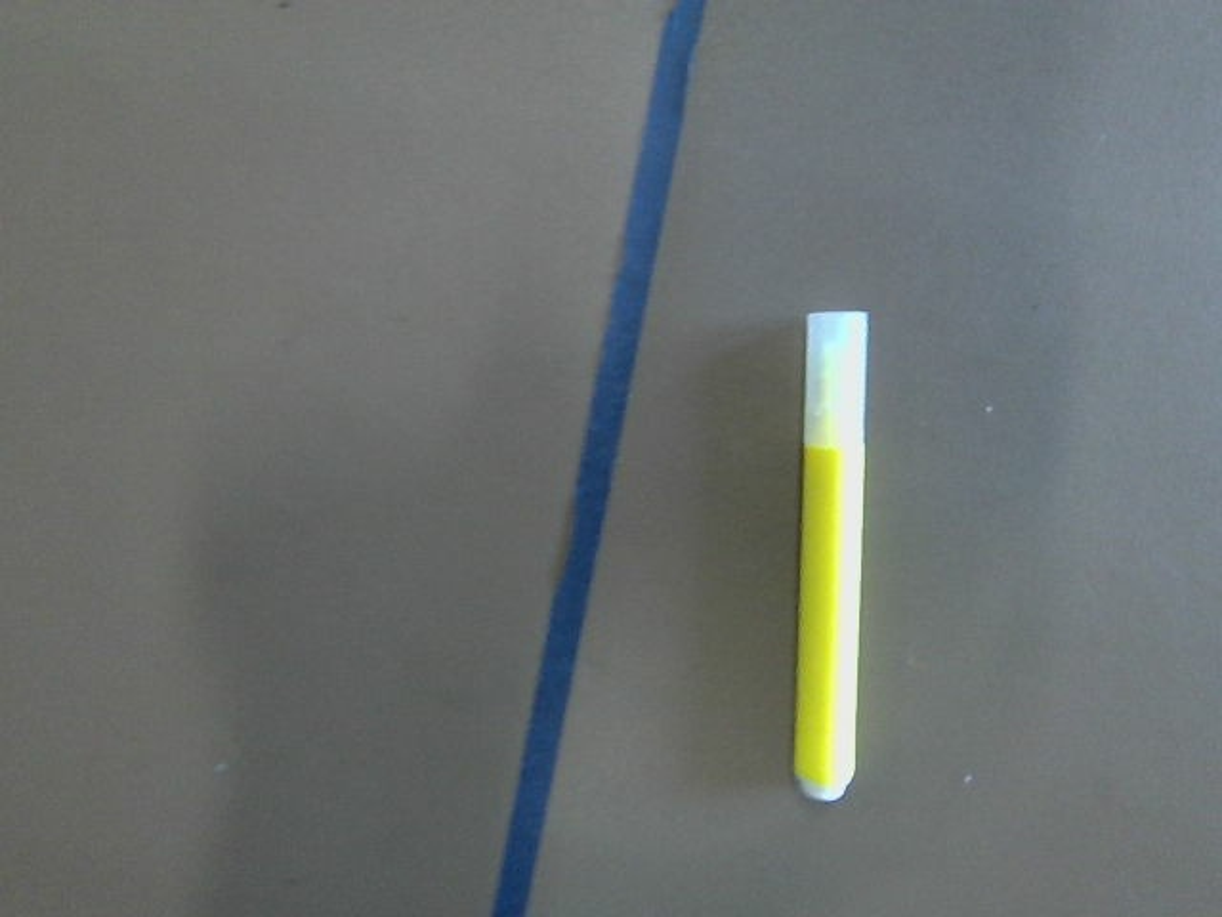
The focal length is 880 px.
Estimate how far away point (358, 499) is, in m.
0.255
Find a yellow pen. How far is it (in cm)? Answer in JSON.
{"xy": [833, 430], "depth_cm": 23.5}
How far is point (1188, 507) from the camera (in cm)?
24.2
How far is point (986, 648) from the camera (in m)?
0.249
